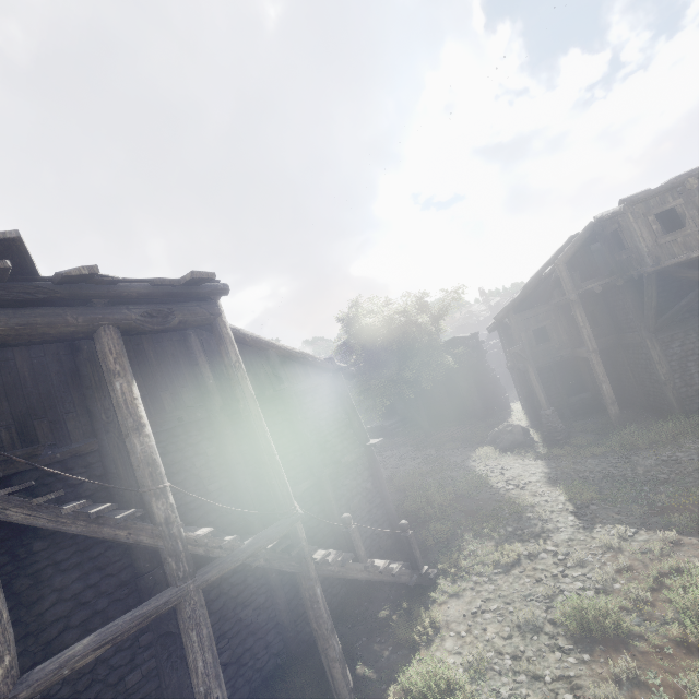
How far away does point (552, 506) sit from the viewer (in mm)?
11734

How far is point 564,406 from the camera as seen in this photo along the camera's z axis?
20922 mm

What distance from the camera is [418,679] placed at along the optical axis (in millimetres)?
6535

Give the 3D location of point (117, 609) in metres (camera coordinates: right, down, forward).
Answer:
(-4.55, 5.11, 6.86)

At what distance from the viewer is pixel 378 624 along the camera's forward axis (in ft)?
29.4

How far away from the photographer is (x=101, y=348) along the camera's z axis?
6.26 meters

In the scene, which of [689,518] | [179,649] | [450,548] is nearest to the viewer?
[179,649]

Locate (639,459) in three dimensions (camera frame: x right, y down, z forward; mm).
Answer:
(10857, 4110, 13086)

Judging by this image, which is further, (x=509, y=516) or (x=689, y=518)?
(x=509, y=516)

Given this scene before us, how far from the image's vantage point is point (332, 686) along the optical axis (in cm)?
715

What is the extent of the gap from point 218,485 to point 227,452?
2.69ft

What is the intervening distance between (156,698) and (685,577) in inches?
433

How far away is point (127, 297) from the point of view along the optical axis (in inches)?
263

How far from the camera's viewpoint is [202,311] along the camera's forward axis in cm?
772

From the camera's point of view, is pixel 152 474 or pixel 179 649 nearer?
pixel 152 474

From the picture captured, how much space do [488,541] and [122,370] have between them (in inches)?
442

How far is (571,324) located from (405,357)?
9761mm

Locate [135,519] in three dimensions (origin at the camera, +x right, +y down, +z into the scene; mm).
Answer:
(-4334, 3447, 7094)

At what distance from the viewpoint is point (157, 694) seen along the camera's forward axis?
22.5ft

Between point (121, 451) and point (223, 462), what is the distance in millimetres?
2396

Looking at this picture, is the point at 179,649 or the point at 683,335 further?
the point at 683,335

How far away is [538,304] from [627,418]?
7699 millimetres

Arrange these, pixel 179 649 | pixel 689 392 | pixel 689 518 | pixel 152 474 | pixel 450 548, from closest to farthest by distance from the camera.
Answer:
pixel 152 474
pixel 179 649
pixel 689 518
pixel 450 548
pixel 689 392
